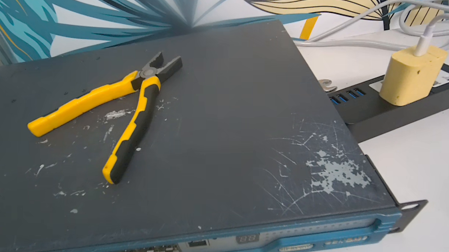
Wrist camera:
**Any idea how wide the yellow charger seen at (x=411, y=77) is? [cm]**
4.7 cm

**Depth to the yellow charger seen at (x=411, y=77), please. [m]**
0.225 m

